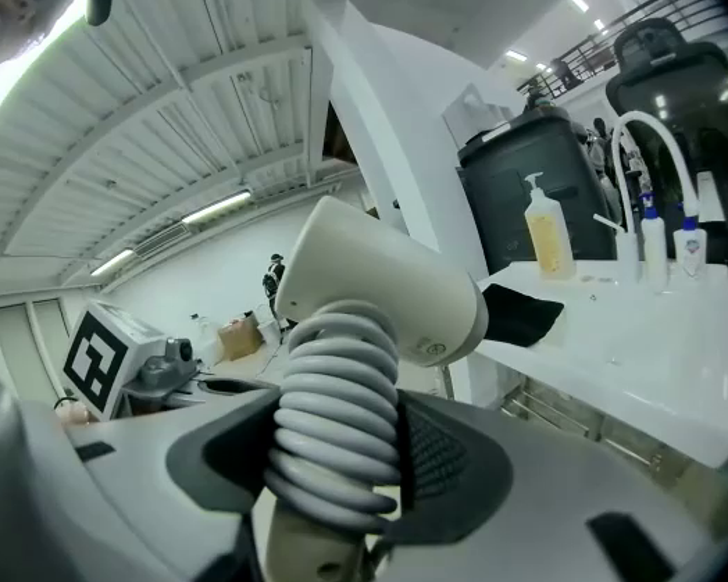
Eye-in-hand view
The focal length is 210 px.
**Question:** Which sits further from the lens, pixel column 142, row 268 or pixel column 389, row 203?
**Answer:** Pixel column 142, row 268

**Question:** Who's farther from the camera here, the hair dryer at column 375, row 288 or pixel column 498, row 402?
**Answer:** Pixel column 498, row 402

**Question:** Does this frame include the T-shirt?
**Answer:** No

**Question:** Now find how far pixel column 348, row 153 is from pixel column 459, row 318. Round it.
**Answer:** 12ft

